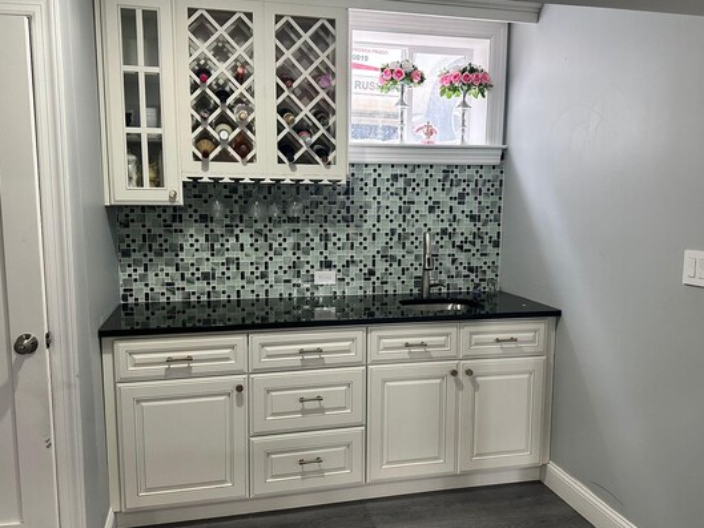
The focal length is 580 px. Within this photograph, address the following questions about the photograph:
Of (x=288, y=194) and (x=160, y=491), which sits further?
(x=288, y=194)

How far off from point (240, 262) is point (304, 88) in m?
0.92

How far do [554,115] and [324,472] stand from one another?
1.99m

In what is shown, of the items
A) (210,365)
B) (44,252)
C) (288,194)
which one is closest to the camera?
(44,252)

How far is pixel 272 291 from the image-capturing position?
304 cm

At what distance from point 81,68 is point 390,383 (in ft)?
5.90

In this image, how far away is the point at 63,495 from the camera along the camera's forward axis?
2.12 m

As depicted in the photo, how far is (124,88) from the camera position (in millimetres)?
2514

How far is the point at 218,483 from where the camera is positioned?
250 centimetres

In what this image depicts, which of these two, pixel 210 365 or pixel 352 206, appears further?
pixel 352 206

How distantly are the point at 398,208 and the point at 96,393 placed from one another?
1.75m

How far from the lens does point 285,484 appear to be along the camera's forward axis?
257cm

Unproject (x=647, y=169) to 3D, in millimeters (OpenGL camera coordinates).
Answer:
(1112, 355, -2180)

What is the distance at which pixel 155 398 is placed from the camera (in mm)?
2410

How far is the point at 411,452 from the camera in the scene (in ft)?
8.85

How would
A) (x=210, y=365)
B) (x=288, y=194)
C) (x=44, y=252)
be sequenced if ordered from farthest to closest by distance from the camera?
(x=288, y=194) > (x=210, y=365) > (x=44, y=252)

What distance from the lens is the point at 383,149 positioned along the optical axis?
3.09 meters

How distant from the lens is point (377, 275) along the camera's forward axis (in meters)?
3.20

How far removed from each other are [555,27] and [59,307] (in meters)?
2.47

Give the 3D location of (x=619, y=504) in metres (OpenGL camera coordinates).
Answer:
(1.10, -0.99, -2.36)

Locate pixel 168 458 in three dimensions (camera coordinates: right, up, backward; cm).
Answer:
(-78, -82, -244)

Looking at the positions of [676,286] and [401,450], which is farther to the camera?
[401,450]

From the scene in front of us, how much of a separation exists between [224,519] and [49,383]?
101 centimetres
